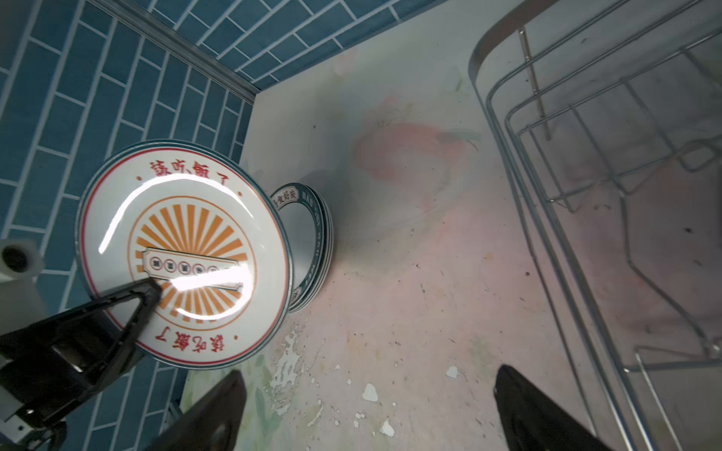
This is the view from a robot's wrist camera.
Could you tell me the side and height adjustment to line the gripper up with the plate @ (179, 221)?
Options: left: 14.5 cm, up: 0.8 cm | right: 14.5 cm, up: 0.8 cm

left: 14.5 cm, up: 0.8 cm

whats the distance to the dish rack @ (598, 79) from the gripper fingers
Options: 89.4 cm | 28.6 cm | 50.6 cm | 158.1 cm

28.6 cm

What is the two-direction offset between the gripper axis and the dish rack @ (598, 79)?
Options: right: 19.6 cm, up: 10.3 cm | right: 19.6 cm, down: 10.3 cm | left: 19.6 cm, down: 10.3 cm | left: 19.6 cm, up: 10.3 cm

right: 19.6 cm, up: 10.3 cm

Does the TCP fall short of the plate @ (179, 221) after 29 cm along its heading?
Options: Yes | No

No

